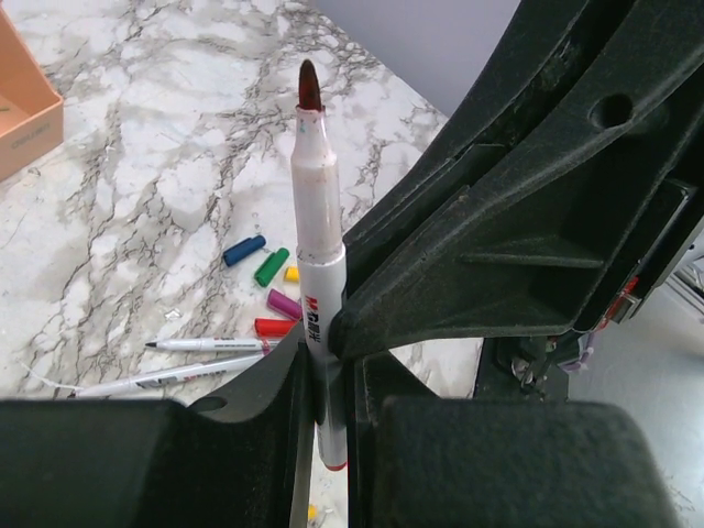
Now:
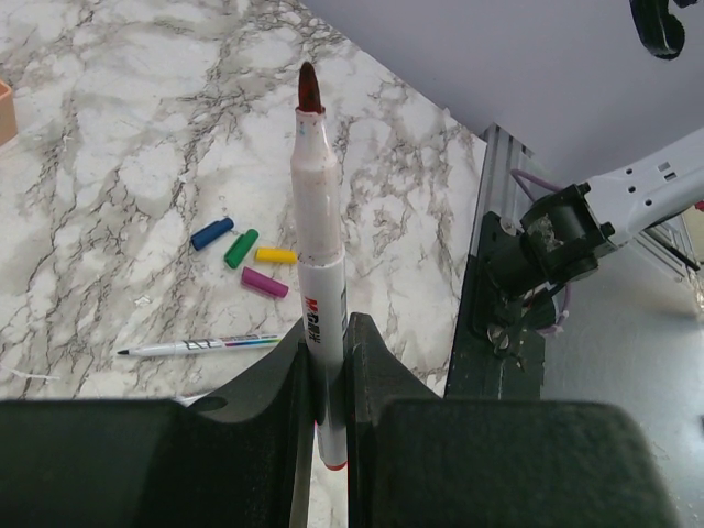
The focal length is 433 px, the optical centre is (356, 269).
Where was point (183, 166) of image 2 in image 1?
[218, 181]
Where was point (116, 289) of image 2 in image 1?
[147, 302]
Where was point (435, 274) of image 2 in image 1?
hidden
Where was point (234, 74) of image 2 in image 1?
[272, 93]
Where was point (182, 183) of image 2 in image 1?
[217, 198]
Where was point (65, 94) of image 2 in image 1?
[110, 105]
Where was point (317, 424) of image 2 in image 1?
on the gripper
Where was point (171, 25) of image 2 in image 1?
[214, 43]
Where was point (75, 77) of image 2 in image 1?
[121, 89]
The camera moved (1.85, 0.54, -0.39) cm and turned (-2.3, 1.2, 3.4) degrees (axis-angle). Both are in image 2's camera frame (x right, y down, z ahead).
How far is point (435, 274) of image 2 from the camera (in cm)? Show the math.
In image 1: hidden, so can't triangulate
Depth ≈ 48.8 cm
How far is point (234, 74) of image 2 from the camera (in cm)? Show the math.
In image 1: (272, 93)
Lens distortion: small
Without the rotation = (272, 93) rotated by (2.3, -1.2, -3.4) degrees = (250, 77)
Disparity in x = 250 - 234 = 16 px
Pixels from centre = 250 - 356 = -106 px
Depth = (focal length * move right - pixels from centre * move ahead) / disparity = (433 * 1.85 - (-106) * (-0.39)) / 16 = (801.05 - 41.34) / 16 = 759.71 / 16 = 47.5 cm
